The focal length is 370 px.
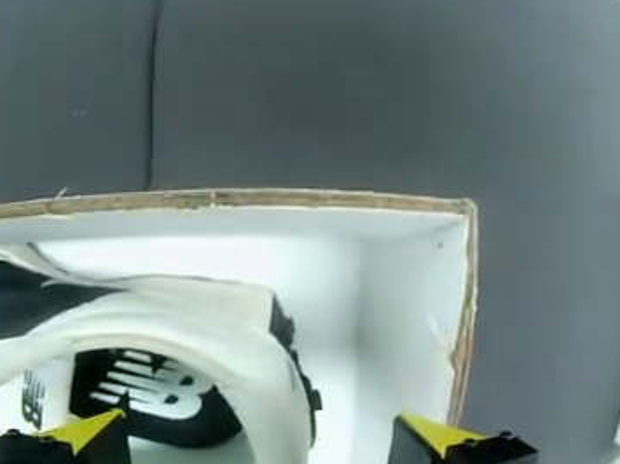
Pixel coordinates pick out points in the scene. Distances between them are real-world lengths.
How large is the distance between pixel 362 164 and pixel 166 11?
15.5 cm

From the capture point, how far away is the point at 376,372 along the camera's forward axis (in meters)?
0.179

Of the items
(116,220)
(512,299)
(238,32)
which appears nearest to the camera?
(116,220)

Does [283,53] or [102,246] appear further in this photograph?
[283,53]

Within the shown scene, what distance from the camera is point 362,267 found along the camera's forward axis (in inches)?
8.09

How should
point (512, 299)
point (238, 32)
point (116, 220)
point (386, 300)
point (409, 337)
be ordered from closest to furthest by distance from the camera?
point (116, 220), point (409, 337), point (386, 300), point (238, 32), point (512, 299)

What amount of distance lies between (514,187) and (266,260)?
186 mm

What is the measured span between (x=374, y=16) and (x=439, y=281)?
0.612 feet

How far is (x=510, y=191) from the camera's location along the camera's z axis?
0.240 meters

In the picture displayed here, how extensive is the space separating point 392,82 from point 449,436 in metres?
0.202

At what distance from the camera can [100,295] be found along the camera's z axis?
12.4cm

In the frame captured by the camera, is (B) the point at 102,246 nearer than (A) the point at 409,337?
No

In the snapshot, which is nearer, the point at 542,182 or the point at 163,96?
the point at 163,96

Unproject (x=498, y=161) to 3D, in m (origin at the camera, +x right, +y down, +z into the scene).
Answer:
(0.135, -0.053, 0.237)

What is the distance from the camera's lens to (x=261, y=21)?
0.201 meters

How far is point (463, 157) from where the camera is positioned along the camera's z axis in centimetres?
23.0

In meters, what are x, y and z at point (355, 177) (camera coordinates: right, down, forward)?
(0.027, -0.032, 0.214)

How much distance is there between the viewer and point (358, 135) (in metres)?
0.214

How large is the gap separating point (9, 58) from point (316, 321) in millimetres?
267

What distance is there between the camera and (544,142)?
9.80 inches

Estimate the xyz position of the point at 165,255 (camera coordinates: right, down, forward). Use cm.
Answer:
(-7.8, 1.2, 18.8)

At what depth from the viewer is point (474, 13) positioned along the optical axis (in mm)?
237

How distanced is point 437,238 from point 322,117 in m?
0.111
